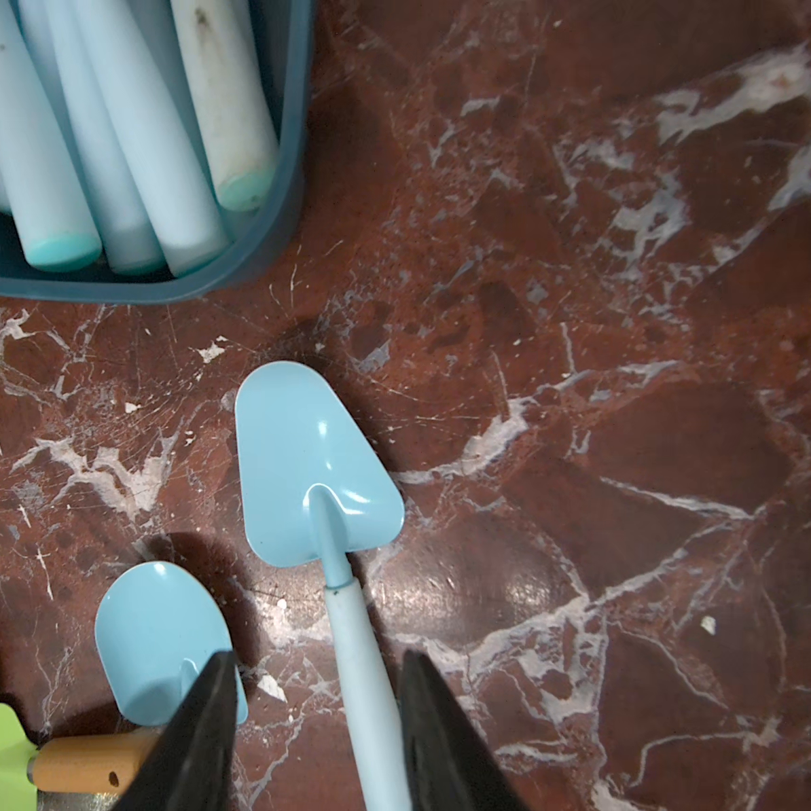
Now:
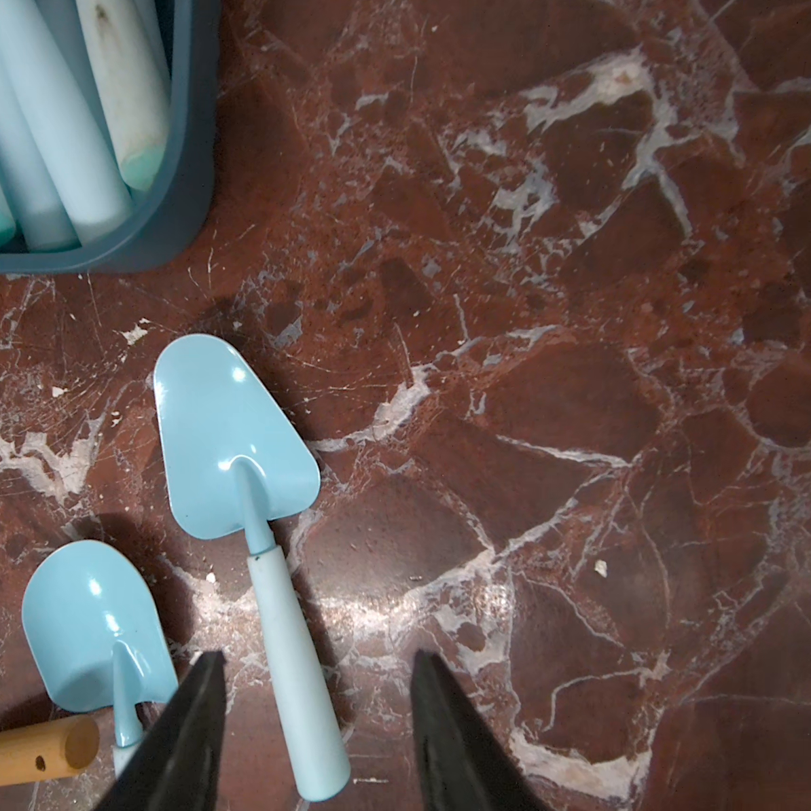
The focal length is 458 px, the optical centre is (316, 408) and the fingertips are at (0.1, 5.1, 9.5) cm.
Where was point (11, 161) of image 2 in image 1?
[98, 177]
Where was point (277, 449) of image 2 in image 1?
[361, 482]
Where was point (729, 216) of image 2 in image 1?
out of view
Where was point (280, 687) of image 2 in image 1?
[354, 718]
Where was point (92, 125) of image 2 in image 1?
[184, 140]
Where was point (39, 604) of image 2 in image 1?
[111, 619]
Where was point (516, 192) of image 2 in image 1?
[641, 211]
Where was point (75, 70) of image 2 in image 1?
[169, 80]
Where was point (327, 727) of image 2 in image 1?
[400, 762]
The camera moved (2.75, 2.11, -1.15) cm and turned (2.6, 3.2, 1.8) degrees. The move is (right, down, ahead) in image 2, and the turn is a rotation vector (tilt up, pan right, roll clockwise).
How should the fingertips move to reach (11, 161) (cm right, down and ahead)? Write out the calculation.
Match in image 1: (98, 177)
Lens distortion: small
With the camera's turn undone = (98, 177) rotated by (-2.6, -3.2, -1.8) degrees = (64, 204)
Shift in x = 64 - 11 = 53 px
Pixels from centre = 64 - 316 = -252 px
Depth = (focal length × move right - pixels from centre × move ahead) / shift = (458 × 2.75 - (-252) × (-1.15)) / 53 = (1259.5 - 289.8) / 53 = 969.7 / 53 = 18.3 cm
Right of the camera ≈ -12.2 cm
Down from the camera ≈ -9.2 cm
Offset = (right, down, depth) - fingertips = (-12.2, -9.2, 18.3) - (0.1, 5.1, 9.5) = (-12.3, -14.3, 8.8) cm
Between the fingers? no
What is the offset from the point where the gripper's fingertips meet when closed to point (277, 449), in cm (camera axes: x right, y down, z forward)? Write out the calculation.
Match in image 1: (361, 482)
Lens distortion: small
With the camera's turn undone = (361, 482) rotated by (-2.6, -3.2, -1.8) degrees = (338, 502)
Shift in x = 338 - 277 = 61 px
Pixels from centre = 338 - 316 = 22 px
Depth = (focal length × move right - pixels from centre × move ahead) / shift = (458 × 2.75 - 22 × (-1.15)) / 61 = (1259.5 - (-25.3)) / 61 = 1284.8 / 61 = 21.1 cm
Right of the camera ≈ -1.8 cm
Down from the camera ≈ 1.7 cm
Offset = (right, down, depth) - fingertips = (-1.8, 1.7, 21.1) - (0.1, 5.1, 9.5) = (-1.9, -3.4, 11.6) cm
Between the fingers? no
